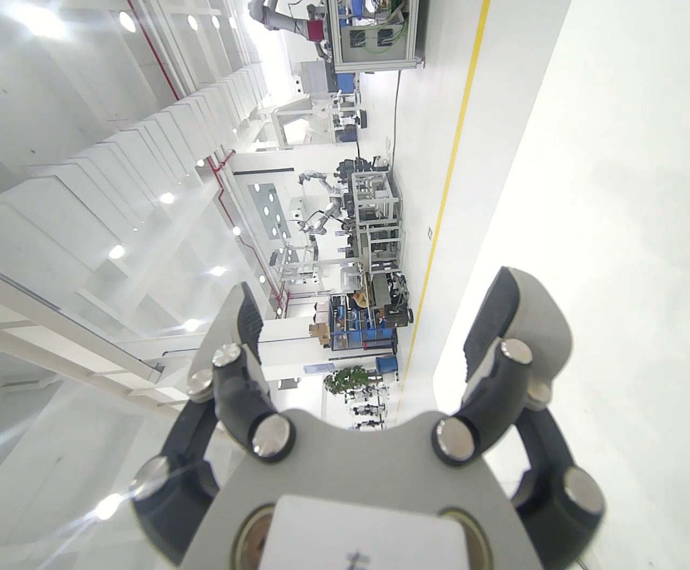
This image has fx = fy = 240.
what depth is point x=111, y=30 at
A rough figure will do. about 3.7 meters
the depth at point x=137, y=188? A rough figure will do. about 3.5 meters
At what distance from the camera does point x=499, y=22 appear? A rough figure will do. about 1.3 meters
